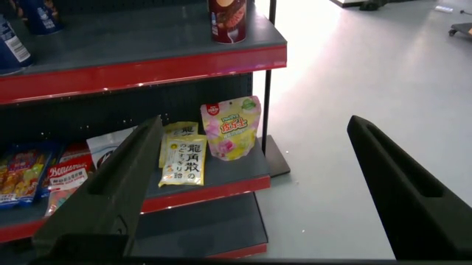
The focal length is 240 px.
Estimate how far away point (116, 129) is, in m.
0.869
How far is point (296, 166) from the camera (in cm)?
147.2
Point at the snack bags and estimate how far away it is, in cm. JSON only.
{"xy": [232, 129], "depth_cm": 71.7}
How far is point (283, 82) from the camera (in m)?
2.035
